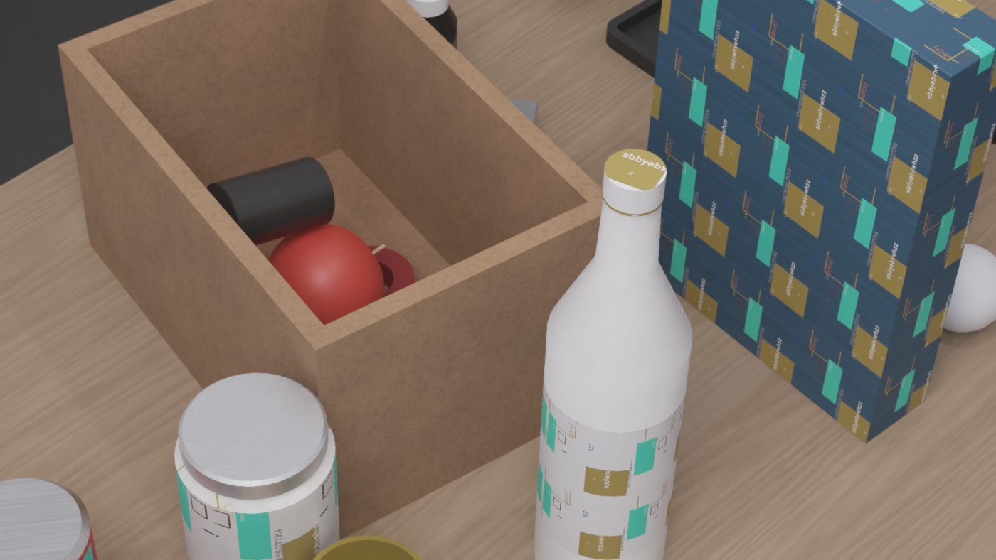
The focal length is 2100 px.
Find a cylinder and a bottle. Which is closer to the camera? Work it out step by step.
Cylinder: pixel (277, 199), depth ≈ 124.1 cm
Bottle: pixel (614, 384), depth ≈ 106.9 cm
Comparison: 106.9 < 124.1
Closer: bottle
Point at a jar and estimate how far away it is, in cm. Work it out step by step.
Pixel: (257, 471)
Opposite edges: (176, 471), (335, 463)
Size in pixels = sqrt((335 - 176)^2 + (471 - 463)^2) = 159 px
Real size ≈ 8.3 cm
Depth = focal length * real size / size in pixels = 2100 * 8.3 / 159 = 109.6 cm
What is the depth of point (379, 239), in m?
1.400
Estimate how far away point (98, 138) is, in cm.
128.0
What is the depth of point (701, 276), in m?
1.344
